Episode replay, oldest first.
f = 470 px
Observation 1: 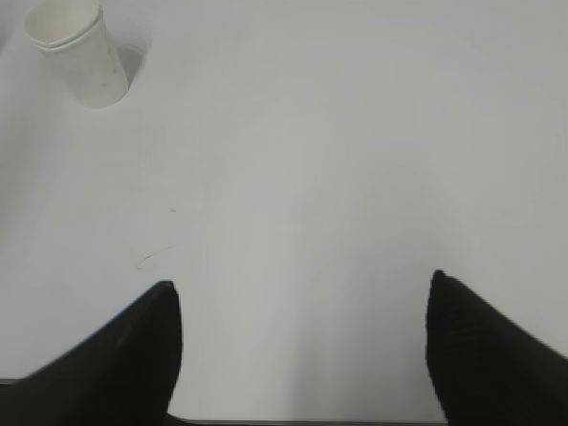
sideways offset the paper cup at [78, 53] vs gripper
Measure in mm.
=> 193 mm left.
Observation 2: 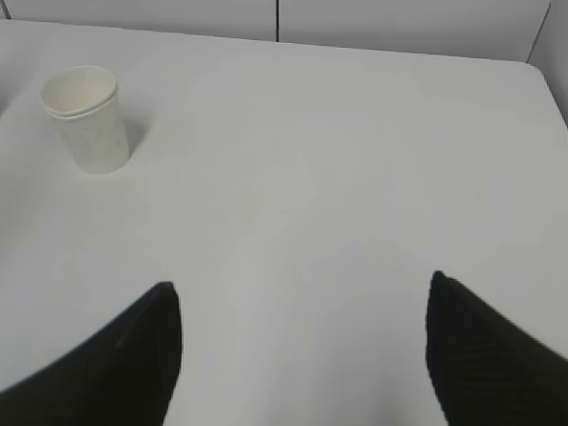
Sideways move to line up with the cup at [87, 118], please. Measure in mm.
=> 192 mm left.
